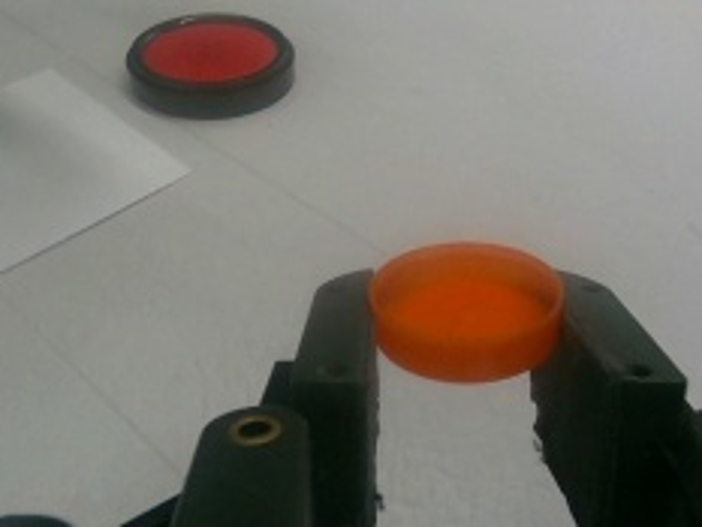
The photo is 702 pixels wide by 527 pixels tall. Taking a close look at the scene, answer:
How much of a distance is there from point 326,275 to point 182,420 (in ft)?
0.207

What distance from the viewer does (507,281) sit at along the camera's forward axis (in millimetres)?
100

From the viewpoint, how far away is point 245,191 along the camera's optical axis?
236 mm

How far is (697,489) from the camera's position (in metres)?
0.061

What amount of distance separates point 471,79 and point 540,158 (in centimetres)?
6.2

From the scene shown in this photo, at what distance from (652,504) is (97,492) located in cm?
12.8

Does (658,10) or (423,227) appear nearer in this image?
(423,227)

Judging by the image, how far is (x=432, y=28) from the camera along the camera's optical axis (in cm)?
33.1

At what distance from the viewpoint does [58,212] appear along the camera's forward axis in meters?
0.226

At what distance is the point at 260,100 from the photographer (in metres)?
0.271

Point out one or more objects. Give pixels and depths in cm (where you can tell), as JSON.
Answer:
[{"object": "red disc", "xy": [212, 64], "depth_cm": 27.5}, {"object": "round orange cap", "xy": [465, 302]}]

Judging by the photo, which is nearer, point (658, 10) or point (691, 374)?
point (691, 374)

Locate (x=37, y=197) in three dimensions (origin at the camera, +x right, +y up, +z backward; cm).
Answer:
(-10.6, 2.2, -23.1)

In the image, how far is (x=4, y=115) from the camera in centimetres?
26.7

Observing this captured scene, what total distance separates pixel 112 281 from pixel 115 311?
0.041 ft

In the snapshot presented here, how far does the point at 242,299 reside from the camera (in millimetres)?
198

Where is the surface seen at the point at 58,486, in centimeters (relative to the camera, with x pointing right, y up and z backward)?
(-6.8, -5.2, -15.6)

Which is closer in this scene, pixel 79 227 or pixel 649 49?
pixel 79 227
